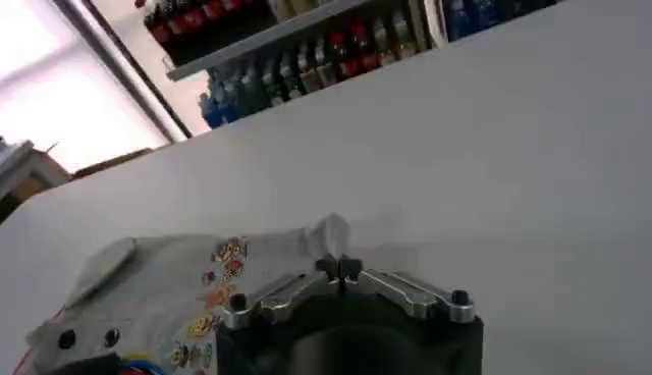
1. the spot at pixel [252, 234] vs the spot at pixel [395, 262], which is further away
the spot at pixel [252, 234]
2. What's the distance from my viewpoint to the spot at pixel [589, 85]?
289 mm
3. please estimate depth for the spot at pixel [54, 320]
322 mm
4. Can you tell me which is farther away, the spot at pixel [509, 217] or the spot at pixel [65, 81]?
the spot at pixel [65, 81]
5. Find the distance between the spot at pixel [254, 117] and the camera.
498 mm
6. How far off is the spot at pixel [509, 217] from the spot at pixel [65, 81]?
2547 mm
